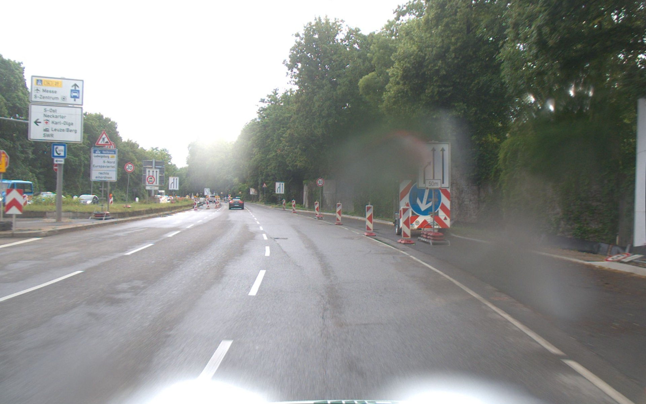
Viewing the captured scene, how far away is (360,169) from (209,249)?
44045 mm

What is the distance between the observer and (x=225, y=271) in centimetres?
1101

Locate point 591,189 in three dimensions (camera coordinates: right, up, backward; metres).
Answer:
(9.78, 0.34, -20.20)

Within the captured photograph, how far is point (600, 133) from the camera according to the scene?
65.5 feet

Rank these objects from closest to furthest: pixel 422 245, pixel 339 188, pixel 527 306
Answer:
pixel 527 306, pixel 422 245, pixel 339 188

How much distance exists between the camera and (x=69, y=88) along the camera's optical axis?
77.0 feet

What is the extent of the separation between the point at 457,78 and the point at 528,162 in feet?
27.5

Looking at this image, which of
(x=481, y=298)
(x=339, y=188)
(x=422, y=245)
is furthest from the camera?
(x=339, y=188)

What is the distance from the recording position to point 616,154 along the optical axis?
65.9 ft

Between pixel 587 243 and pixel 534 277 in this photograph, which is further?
pixel 587 243

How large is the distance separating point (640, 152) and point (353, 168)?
46.3 m

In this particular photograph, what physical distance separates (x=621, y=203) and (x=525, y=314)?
1525 cm

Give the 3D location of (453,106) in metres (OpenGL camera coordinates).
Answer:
(6.59, 4.63, -28.67)

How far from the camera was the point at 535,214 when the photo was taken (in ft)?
68.7

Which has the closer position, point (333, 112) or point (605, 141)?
point (605, 141)

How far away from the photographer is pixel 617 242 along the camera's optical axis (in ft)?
65.7

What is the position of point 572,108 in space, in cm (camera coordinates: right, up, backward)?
(1090, 383, -2422)

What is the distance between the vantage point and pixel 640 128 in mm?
14621

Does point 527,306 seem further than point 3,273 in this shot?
No

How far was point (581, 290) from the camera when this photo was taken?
900cm

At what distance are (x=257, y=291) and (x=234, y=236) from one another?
1272 centimetres

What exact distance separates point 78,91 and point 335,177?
44653 millimetres

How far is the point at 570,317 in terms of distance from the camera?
7.02 metres
